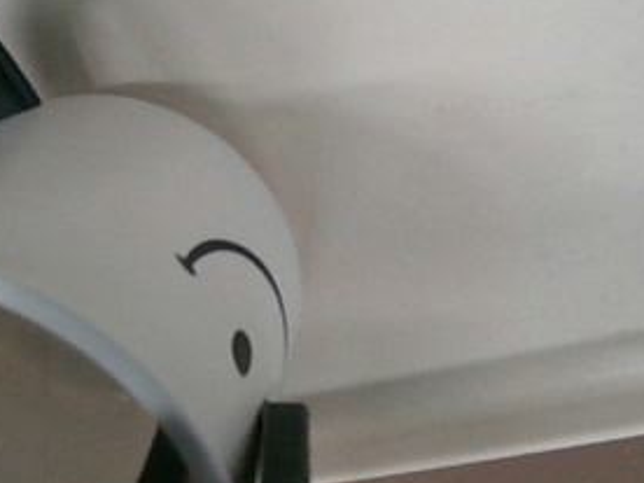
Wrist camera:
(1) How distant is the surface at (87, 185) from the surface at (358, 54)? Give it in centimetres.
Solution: Somewhere around 6.6 cm.
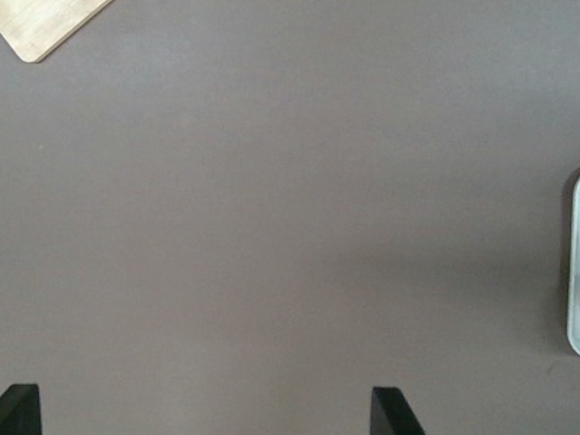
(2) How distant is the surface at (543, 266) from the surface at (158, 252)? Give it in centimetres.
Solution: Somewhere around 42.3 cm.
